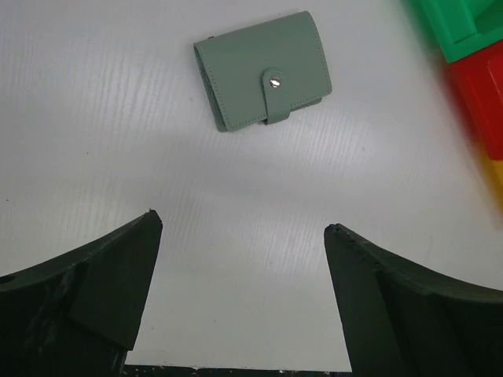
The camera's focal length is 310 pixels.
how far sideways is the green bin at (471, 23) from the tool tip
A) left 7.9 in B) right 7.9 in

B)

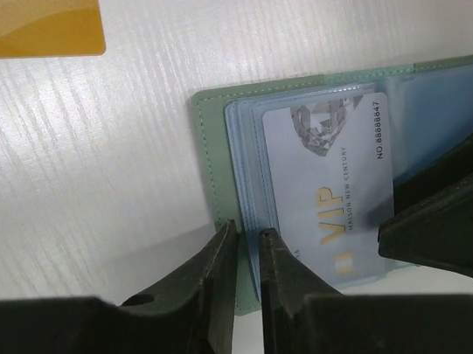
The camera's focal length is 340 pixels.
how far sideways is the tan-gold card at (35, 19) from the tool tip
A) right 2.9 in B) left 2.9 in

B)

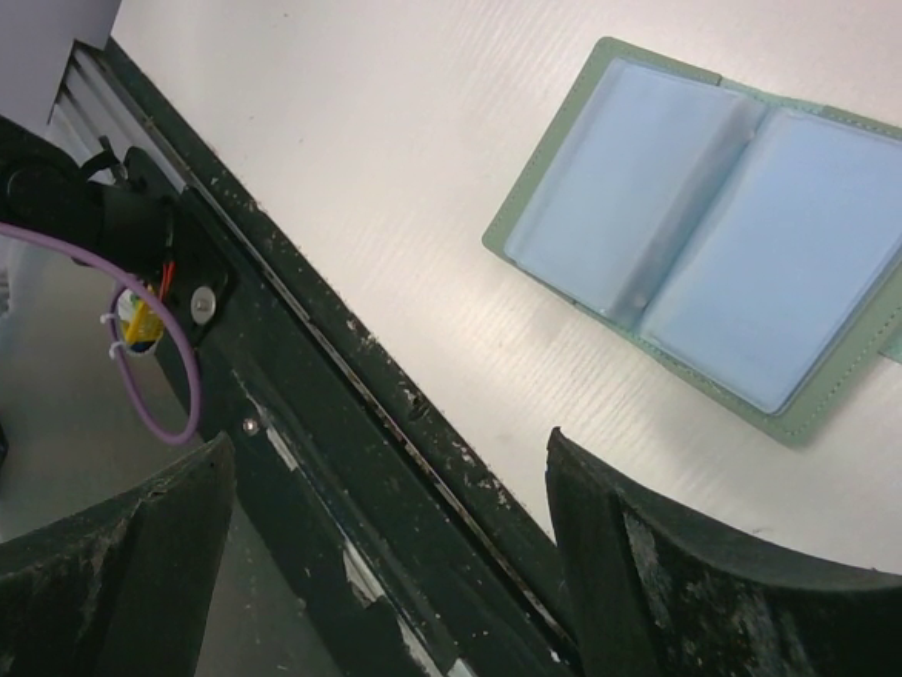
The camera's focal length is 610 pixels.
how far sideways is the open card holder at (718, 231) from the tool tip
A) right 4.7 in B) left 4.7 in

A)

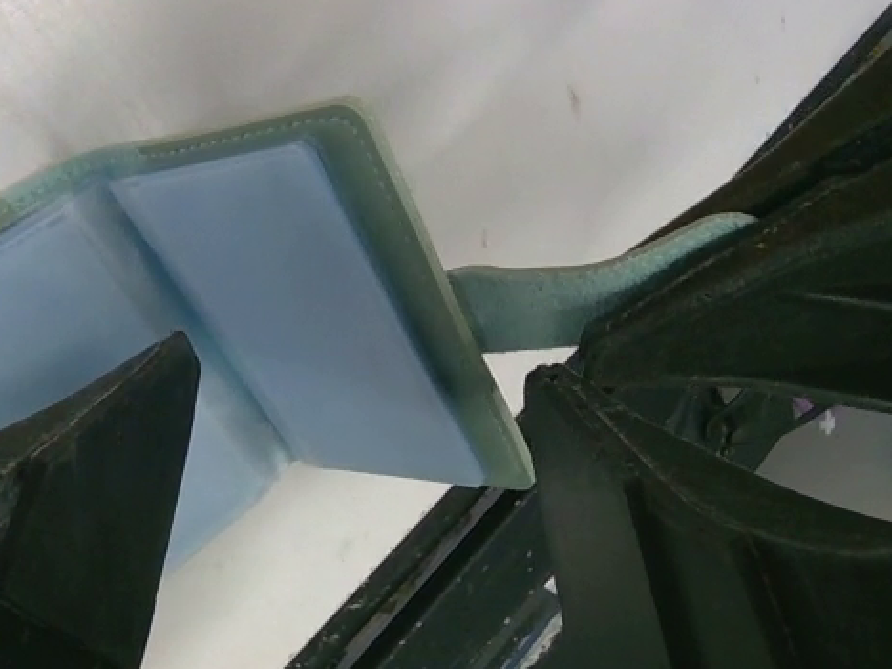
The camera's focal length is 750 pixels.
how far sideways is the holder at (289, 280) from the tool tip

left 0.6 in

